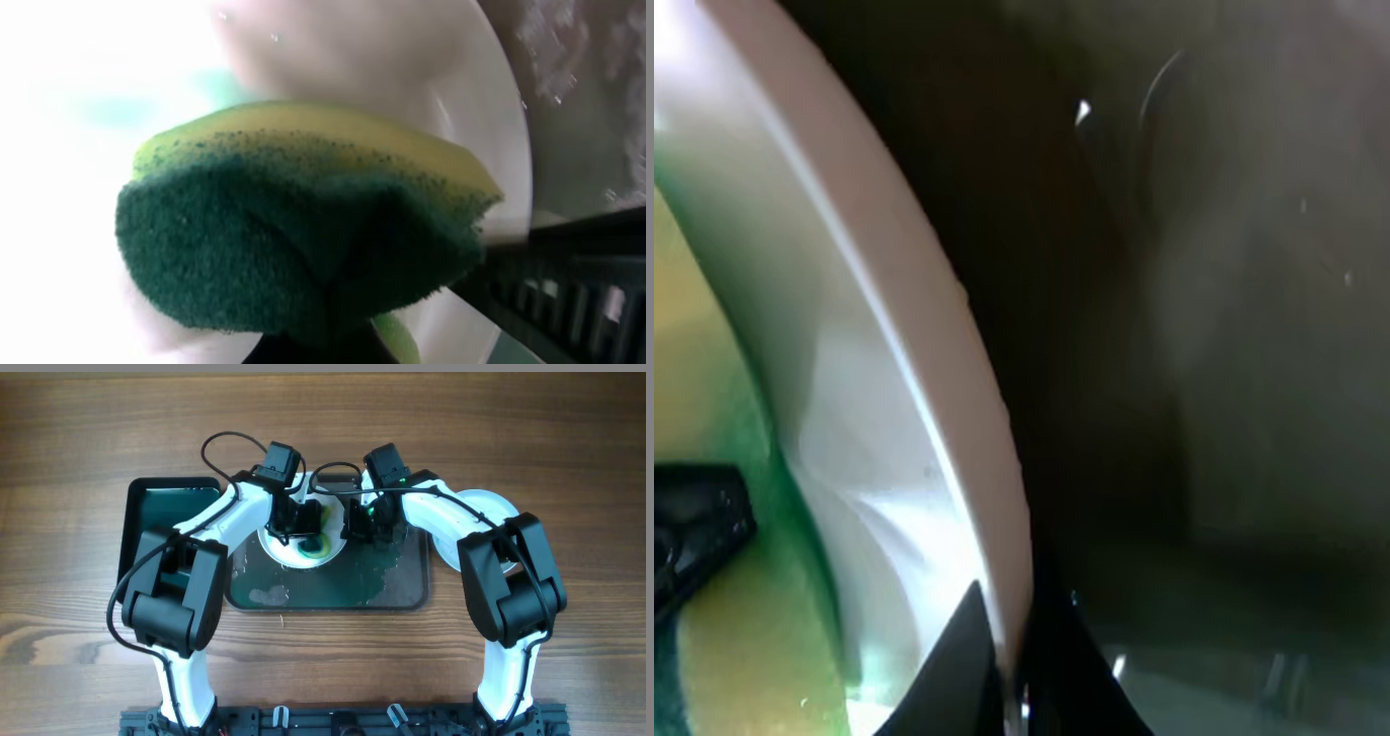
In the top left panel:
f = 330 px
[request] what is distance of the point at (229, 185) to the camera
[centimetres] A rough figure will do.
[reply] 7
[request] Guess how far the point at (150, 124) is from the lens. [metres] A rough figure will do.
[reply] 0.07
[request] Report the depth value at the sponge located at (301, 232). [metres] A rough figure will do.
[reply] 0.07
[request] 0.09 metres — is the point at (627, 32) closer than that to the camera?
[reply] Nope.
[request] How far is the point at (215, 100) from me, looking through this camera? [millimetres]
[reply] 76
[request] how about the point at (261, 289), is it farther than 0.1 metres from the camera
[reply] Nope.
